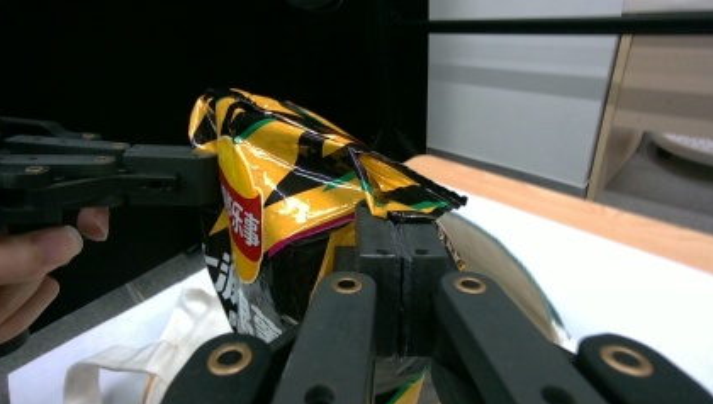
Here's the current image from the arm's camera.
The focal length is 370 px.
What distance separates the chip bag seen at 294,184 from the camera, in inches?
5.6 inches
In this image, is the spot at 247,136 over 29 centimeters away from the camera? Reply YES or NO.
NO
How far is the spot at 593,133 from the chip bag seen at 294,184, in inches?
57.1 inches
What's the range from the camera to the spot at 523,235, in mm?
408 millimeters
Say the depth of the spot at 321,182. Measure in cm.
14.1 centimeters
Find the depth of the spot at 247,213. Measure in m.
0.154 meters
